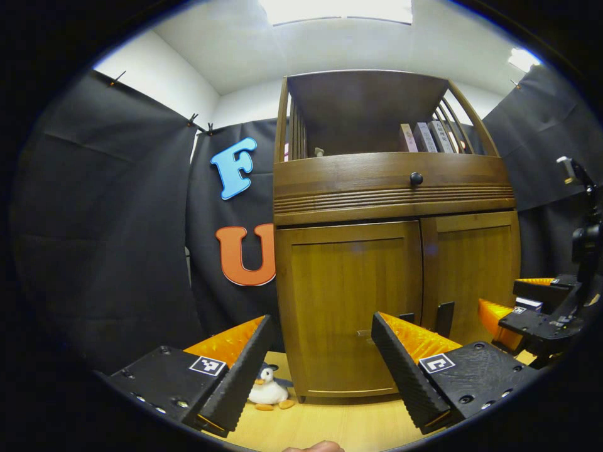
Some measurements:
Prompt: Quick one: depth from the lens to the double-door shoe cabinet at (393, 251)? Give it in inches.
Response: 12.4

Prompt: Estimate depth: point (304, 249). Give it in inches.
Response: 13.5

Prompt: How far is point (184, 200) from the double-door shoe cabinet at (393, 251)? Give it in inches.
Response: 33.1

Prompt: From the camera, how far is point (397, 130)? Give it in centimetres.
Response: 71.6

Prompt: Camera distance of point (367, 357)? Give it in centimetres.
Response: 30.3

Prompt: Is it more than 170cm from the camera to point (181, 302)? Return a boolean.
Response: false

